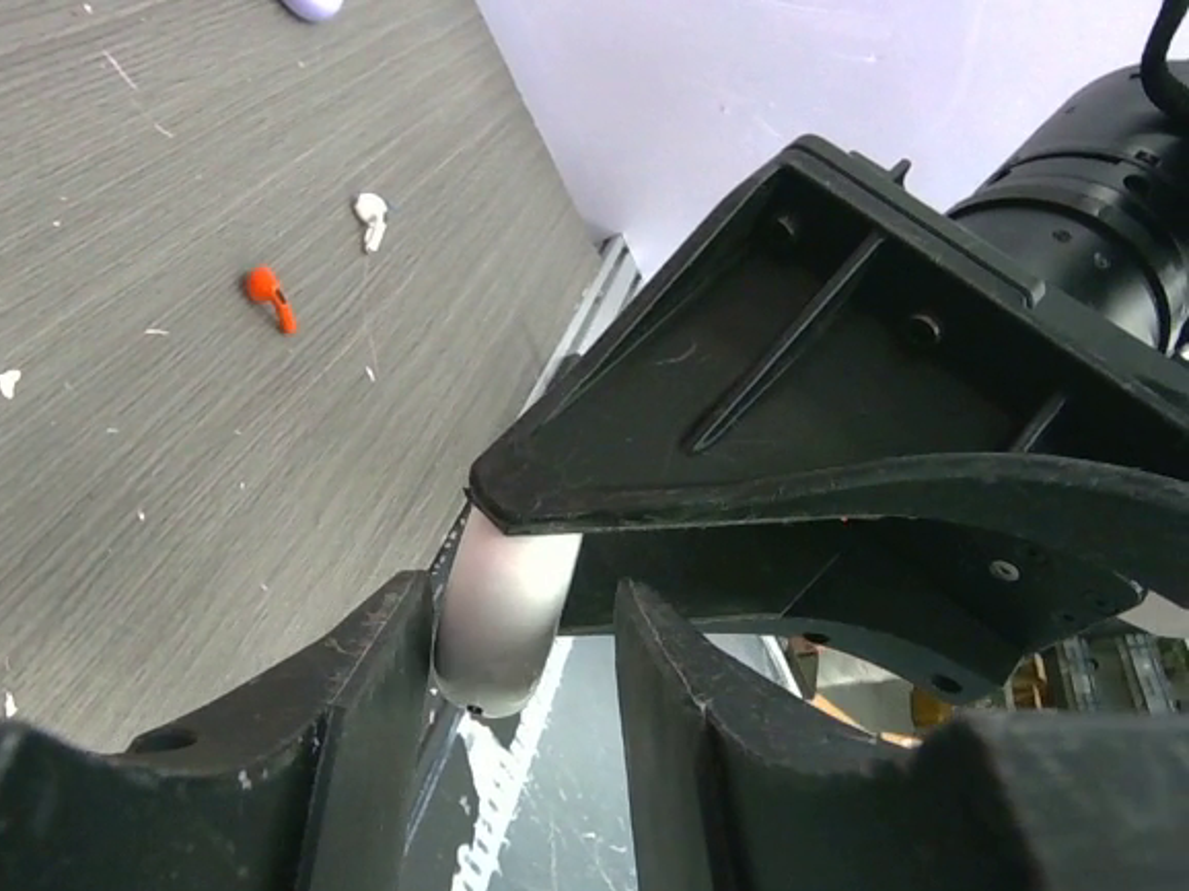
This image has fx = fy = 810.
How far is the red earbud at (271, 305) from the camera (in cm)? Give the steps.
Actual size ≈ 3.0 cm
Endpoints: (253, 270), (284, 331)
Size in pixels = √((284 − 253)² + (331 − 270)²) = 68 px
Depth = focal length × actual size ÷ size in pixels = 810 × 3.0 ÷ 68 = 35.7 cm
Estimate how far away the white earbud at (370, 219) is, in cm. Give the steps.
Actual size ≈ 3.3 cm
Endpoints: (370, 194), (370, 252)
Size in pixels = 252 − 194 = 58 px
Depth = focal length × actual size ÷ size in pixels = 810 × 3.3 ÷ 58 = 46.1 cm
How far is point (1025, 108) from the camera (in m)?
0.599
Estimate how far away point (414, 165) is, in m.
0.502
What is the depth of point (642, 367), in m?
0.137
